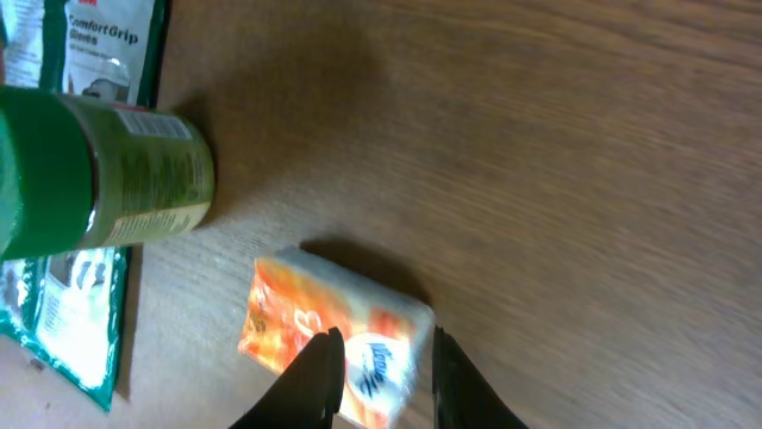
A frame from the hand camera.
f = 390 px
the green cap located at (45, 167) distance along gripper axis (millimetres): 53
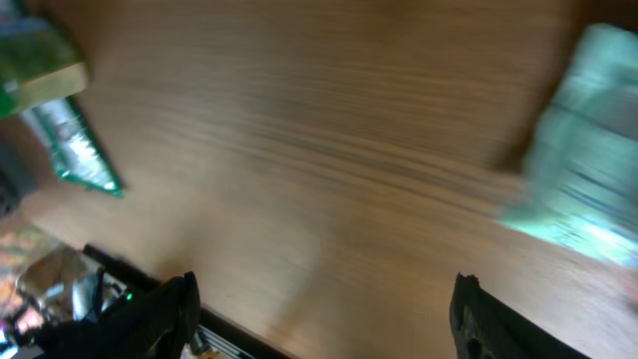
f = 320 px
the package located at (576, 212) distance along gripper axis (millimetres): 30
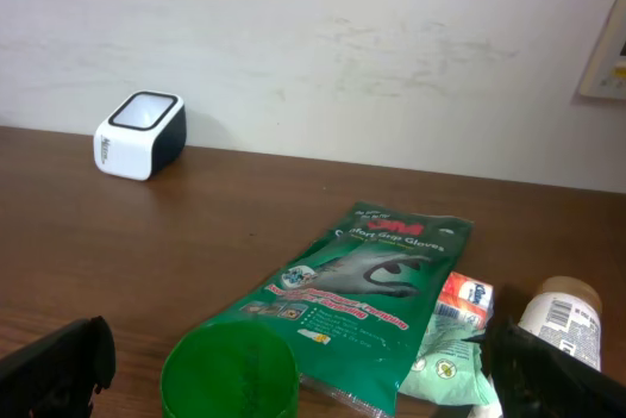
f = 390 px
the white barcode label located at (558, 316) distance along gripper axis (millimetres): 154
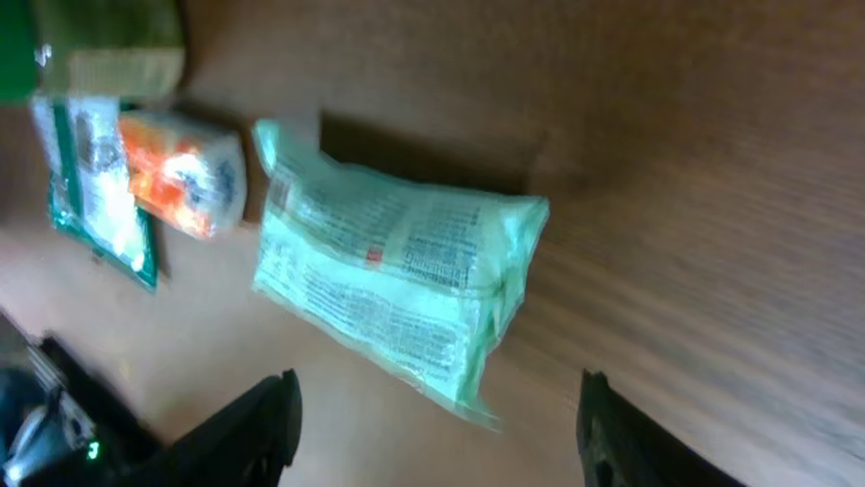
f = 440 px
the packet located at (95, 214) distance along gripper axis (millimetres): 210
